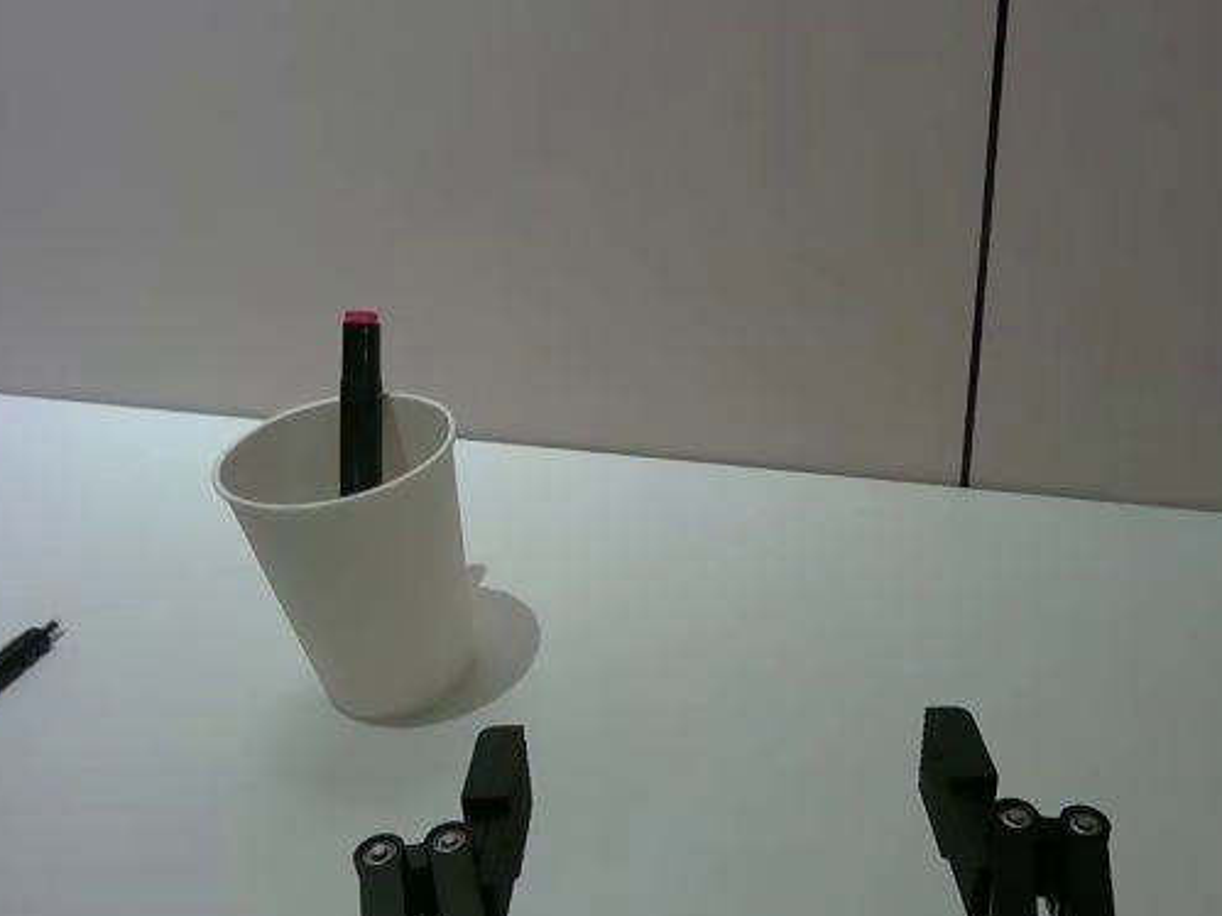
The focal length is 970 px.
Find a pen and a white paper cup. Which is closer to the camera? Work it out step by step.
Pen: pixel (361, 326), depth: about 39.3 cm
White paper cup: pixel (368, 571), depth: about 35.1 cm
Depths: 35.1 < 39.3
Closer: white paper cup
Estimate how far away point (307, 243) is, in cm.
56.3
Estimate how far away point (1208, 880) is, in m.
0.323
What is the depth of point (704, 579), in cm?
47.3
